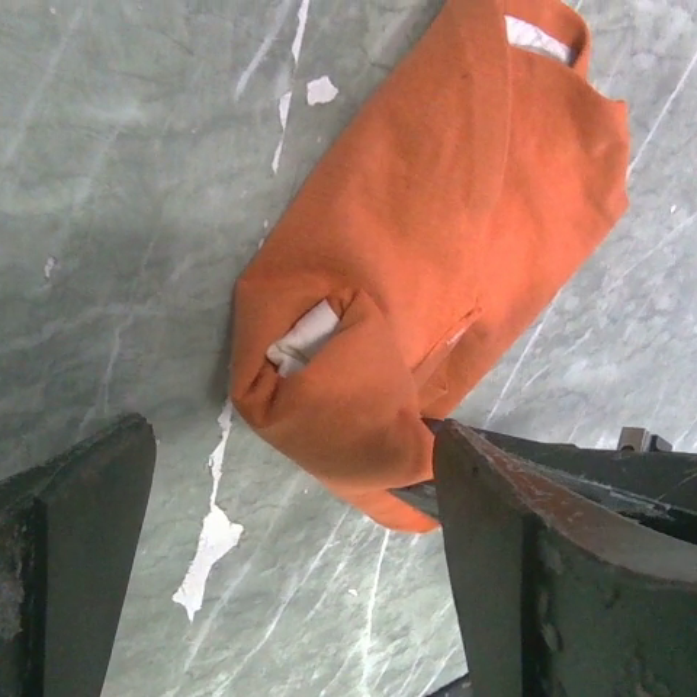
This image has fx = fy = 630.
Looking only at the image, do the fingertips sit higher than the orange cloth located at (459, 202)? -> No.
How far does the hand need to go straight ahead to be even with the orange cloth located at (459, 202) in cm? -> Approximately 5.7 cm.
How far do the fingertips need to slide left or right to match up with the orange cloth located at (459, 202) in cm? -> Right: 4.4 cm.
